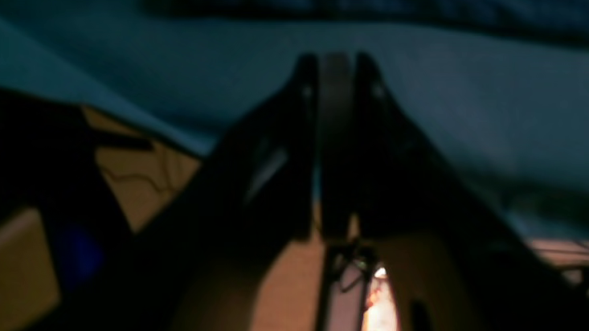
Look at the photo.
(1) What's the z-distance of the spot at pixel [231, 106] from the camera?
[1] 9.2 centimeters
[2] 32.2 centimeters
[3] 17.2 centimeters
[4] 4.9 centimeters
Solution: [3] 17.2 centimeters
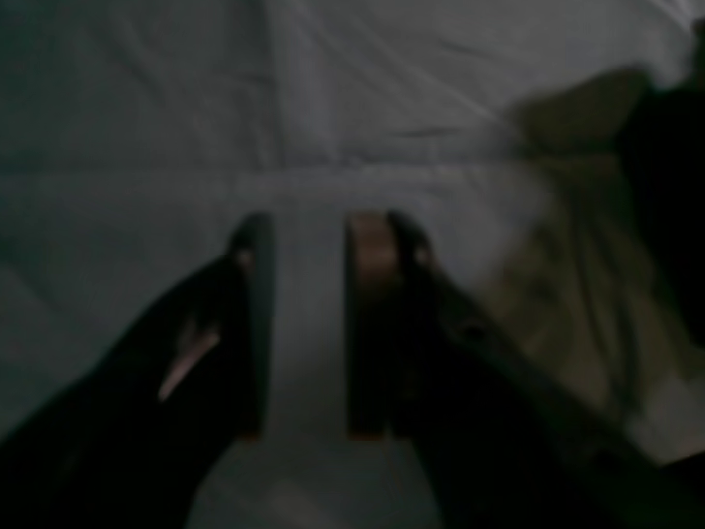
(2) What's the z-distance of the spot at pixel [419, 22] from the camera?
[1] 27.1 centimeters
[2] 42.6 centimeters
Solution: [1] 27.1 centimeters
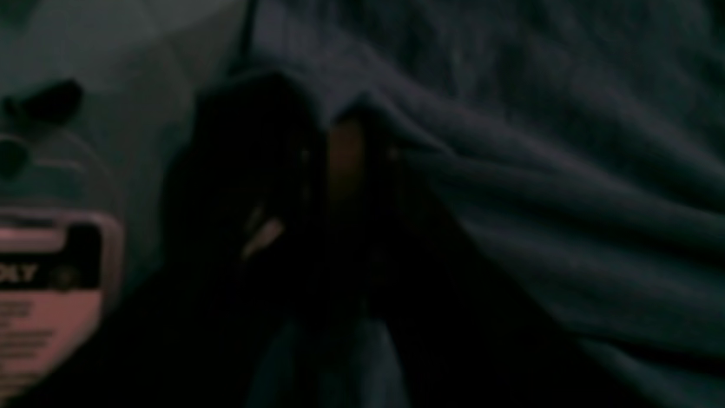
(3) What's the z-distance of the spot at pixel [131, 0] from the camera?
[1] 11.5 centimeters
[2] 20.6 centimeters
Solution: [1] 11.5 centimeters
